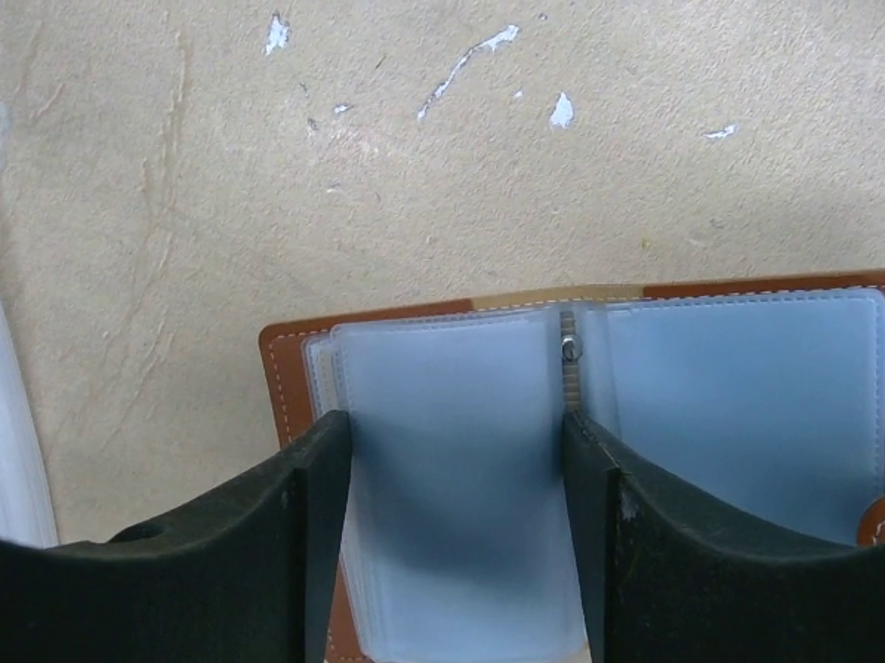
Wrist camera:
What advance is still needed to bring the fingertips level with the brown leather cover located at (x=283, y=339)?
2.1 cm.
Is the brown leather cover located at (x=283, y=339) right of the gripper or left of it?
Left.
